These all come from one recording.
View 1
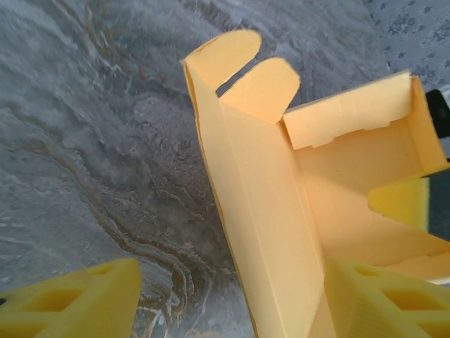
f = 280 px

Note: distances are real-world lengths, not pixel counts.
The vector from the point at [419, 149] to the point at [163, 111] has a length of 201 mm.
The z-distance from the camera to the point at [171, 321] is 154 mm.
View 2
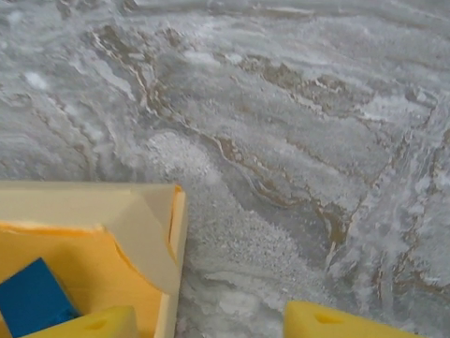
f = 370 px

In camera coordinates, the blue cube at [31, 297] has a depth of 193 mm.
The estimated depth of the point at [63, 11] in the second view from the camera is 395 mm.
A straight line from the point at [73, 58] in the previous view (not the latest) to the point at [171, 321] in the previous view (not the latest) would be 160 mm long.
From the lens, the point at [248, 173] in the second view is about 280 mm away.
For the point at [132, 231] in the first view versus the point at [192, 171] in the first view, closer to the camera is the point at [132, 231] in the first view.
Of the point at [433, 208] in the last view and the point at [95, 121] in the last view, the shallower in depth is the point at [433, 208] in the last view.
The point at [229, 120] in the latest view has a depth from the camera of 309 mm.
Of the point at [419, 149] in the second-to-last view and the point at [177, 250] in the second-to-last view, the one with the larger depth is the point at [419, 149] in the second-to-last view.
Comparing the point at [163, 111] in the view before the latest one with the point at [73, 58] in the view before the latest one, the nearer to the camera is the point at [73, 58] in the view before the latest one.
